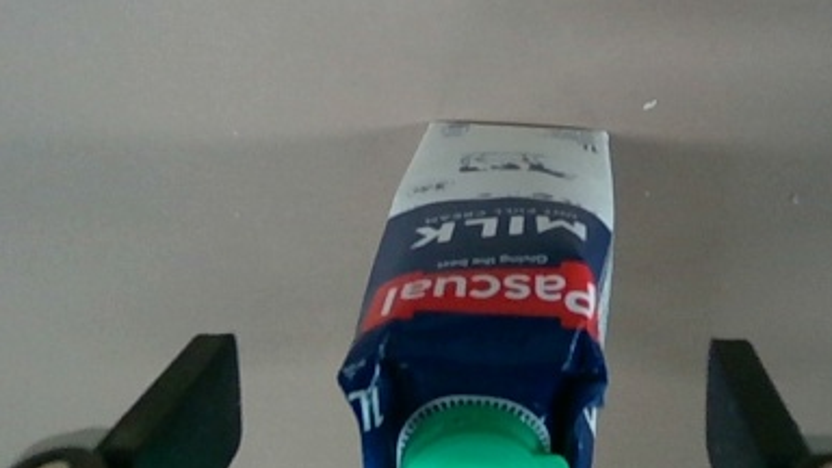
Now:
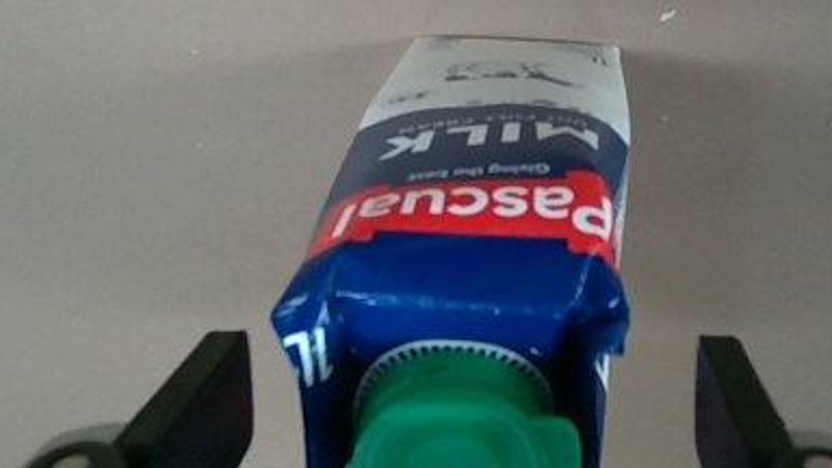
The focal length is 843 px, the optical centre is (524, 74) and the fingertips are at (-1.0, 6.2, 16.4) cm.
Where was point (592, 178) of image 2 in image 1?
[580, 267]
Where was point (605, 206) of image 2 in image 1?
[590, 290]
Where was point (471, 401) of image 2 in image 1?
[488, 443]
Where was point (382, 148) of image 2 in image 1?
[413, 236]
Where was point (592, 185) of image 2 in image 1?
[580, 273]
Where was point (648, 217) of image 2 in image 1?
[633, 281]
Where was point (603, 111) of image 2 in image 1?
[591, 201]
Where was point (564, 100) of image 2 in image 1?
[559, 193]
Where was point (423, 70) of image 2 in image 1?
[440, 159]
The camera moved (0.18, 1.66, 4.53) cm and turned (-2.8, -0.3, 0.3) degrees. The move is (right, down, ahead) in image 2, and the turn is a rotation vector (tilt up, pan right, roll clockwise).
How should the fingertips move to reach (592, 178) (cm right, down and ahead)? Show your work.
Same point in image 1: (580, 267)
Lens distortion: small
Corrected for the turn = (580, 267) rotated by (2.8, 0.3, -0.3) degrees = (585, 224)
Shift in y = 224 - 178 = 46 px
Pixels from centre = 224 - 74 = 150 px
Depth = (focal length * move down - pixels from centre * move ahead) / shift = (843 * 1.66 - 150 * 4.53) / 46 = (1399.38 - 679.5) / 46 = 719.88 / 46 = 15.6 cm
Right of the camera = (x - centre x) * depth / focal length = (592 - 524) * 15.6 / 843 = 1.3 cm
Down from the camera = (y - centre y) * depth / focal length = (178 - 74) * 15.6 / 843 = 1.9 cm
From the fingertips = (right, down, depth) - fingertips = (1.3, 1.9, 15.6) - (-1.0, 6.2, 16.4) = (2.3, -4.3, -0.8) cm
Would closing now pinch that exact spot? no
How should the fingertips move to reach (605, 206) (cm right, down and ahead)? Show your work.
Same point in image 1: (590, 290)
Lens distortion: small
Corrected for the turn = (590, 290) rotated by (2.8, 0.3, -0.3) degrees = (595, 246)
Shift in y = 246 - 206 = 40 px
Pixels from centre = 246 - 74 = 172 px
Depth = (focal length * move down - pixels from centre * move ahead) / shift = (843 * 1.66 - 172 * 4.53) / 40 = (1399.38 - 779.16) / 40 = 620.22 / 40 = 15.5 cm
Right of the camera = (x - centre x) * depth / focal length = (605 - 524) * 15.5 / 843 = 1.5 cm
Down from the camera = (y - centre y) * depth / focal length = (206 - 74) * 15.5 / 843 = 2.4 cm
From the fingertips = (right, down, depth) - fingertips = (1.5, 2.4, 15.5) - (-1.0, 6.2, 16.4) = (2.5, -3.8, -0.9) cm
Would closing now pinch that exact spot? no
